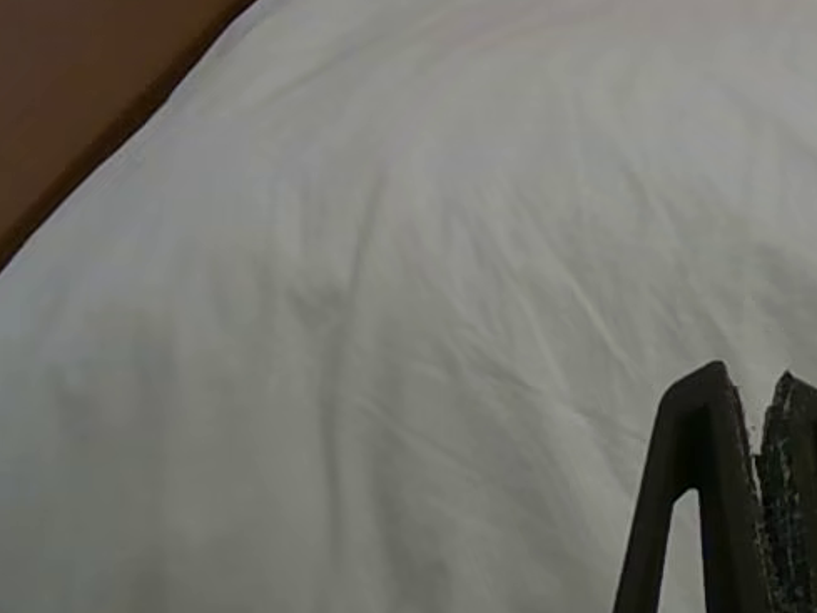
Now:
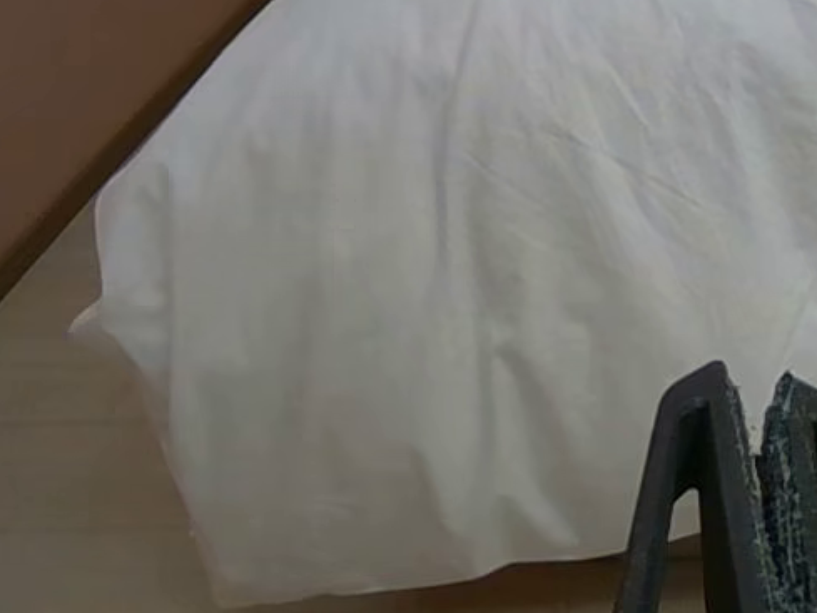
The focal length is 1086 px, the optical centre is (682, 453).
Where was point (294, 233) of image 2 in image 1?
[126, 503]
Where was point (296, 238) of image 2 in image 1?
[129, 510]
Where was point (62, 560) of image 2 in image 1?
out of view
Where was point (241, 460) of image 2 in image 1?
out of view
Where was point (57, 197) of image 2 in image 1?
out of view
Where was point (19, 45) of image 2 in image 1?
out of view
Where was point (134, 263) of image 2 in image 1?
out of view
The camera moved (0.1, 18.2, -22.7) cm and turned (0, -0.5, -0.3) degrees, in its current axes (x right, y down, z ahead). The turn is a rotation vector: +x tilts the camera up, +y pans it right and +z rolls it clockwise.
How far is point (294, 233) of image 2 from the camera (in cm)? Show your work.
In image 1: (126, 503)
Lens distortion: small
Corrected for the turn = (126, 503) rotated by (0, 0.5, 0.3) degrees = (138, 500)
Shift in y = 500 - 233 = 267 px
Pixels from centre = 500 - 453 = 47 px
Depth = (focal length · move down - pixels from centre · move ahead) / shift = (1086 · 18.2 - 47 · (-22.7)) / 267 = (19765.2 - (-1066.9)) / 267 = 20832.1 / 267 = 78.0 cm
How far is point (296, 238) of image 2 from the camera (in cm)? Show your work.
In image 1: (129, 510)
Lens distortion: small
Corrected for the turn = (129, 510) rotated by (0, 0.5, 0.3) degrees = (141, 507)
Shift in y = 507 - 238 = 269 px
Pixels from centre = 507 - 453 = 54 px
Depth = (focal length · move down - pixels from centre · move ahead) / shift = (1086 · 18.2 - 54 · (-22.7)) / 269 = (19765.2 - (-1225.8)) / 269 = 20991 / 269 = 78.0 cm
